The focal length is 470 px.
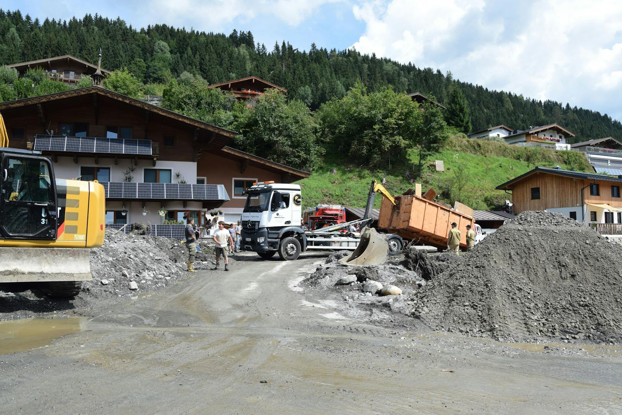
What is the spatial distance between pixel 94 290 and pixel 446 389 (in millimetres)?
8577

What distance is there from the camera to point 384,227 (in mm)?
23078

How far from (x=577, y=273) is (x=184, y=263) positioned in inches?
488

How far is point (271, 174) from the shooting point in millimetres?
34625

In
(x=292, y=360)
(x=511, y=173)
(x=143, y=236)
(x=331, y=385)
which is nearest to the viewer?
(x=331, y=385)

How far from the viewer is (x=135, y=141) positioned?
28.3m

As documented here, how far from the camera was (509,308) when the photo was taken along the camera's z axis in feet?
33.2

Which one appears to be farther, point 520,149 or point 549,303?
point 520,149

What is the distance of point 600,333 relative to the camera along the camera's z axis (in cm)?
938

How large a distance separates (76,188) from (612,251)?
1319 centimetres

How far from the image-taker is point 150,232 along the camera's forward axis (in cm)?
2197

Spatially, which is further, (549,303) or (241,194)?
(241,194)

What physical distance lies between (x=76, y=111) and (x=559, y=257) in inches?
1090

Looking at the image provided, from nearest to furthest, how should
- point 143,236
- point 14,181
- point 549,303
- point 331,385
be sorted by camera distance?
1. point 331,385
2. point 14,181
3. point 549,303
4. point 143,236

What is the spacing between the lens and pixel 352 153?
167 feet

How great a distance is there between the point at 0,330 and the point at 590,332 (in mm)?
10965

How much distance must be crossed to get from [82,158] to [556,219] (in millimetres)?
26116

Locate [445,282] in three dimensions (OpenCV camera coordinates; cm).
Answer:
(324, 180, 1135)

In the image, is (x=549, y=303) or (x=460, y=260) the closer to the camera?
(x=549, y=303)

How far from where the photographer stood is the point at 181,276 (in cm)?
1490

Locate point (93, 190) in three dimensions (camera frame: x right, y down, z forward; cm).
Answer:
(-435, -34, 940)

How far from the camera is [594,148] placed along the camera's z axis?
67875mm

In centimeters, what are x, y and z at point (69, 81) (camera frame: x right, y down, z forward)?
(-3638, -1887, 7062)
